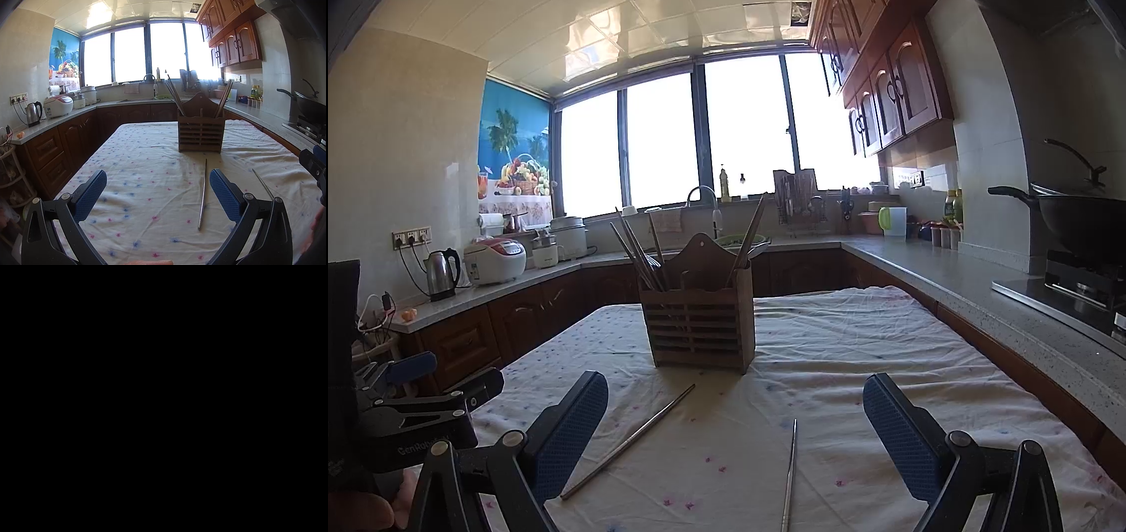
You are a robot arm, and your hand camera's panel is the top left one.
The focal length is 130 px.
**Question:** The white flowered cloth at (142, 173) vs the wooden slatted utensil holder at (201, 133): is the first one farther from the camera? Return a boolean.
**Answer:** False

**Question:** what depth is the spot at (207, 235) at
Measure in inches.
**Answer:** About 5.3 inches

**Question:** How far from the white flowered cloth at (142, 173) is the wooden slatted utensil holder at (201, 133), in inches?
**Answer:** About 8.0 inches

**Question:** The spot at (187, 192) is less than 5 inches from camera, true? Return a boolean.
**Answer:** False

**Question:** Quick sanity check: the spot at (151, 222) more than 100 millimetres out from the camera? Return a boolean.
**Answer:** True

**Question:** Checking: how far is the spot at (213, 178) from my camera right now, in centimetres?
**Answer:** About 10.1 centimetres

